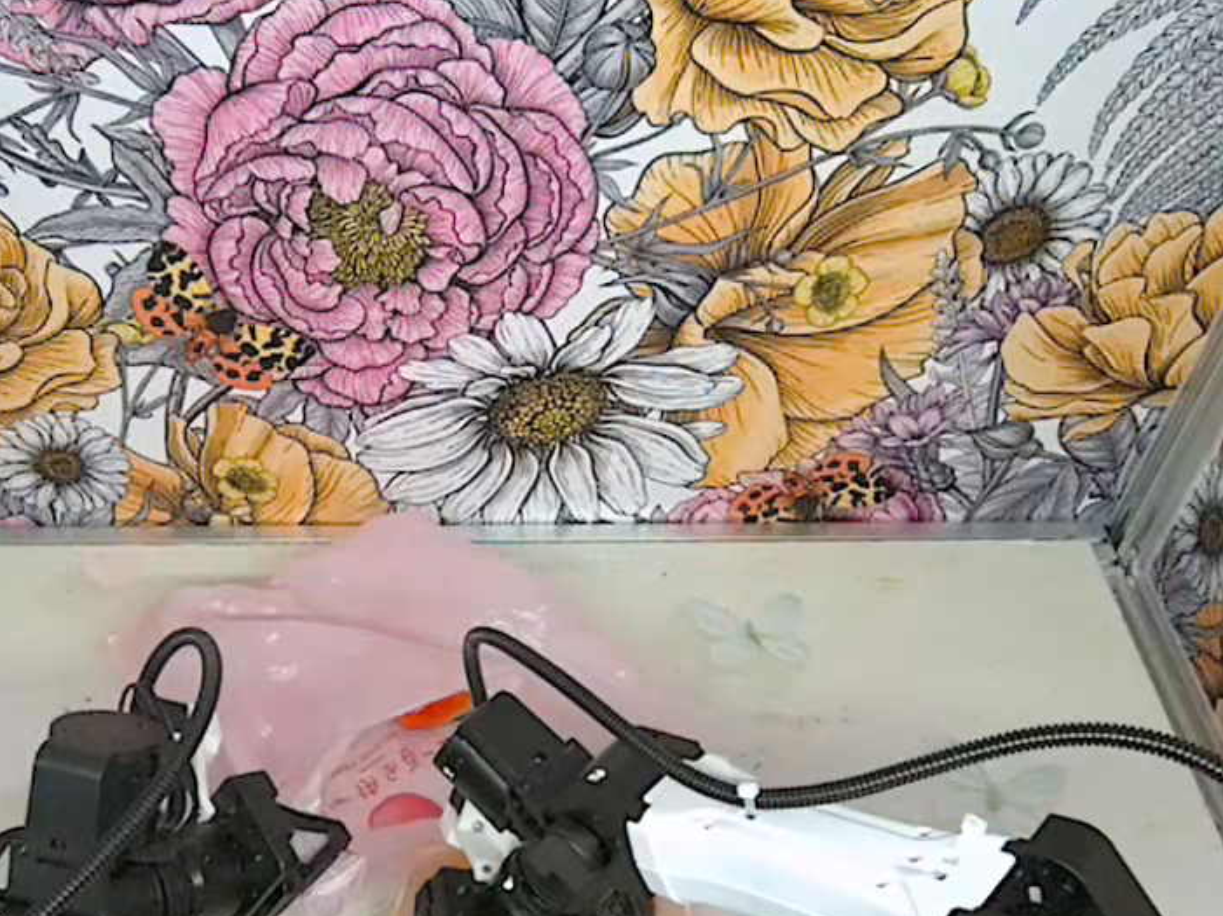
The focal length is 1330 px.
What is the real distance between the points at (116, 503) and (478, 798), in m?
0.647
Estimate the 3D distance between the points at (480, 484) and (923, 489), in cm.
42.5
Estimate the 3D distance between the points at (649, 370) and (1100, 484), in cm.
46.5
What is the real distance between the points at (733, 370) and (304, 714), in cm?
50.2
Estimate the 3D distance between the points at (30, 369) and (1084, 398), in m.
0.934
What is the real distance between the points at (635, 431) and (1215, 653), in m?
0.549
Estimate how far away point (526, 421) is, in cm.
119.2
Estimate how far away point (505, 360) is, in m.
1.142
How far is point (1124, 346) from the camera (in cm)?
114.5
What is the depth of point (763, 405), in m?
1.176
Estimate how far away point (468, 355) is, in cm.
113.9
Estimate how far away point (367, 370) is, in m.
1.150
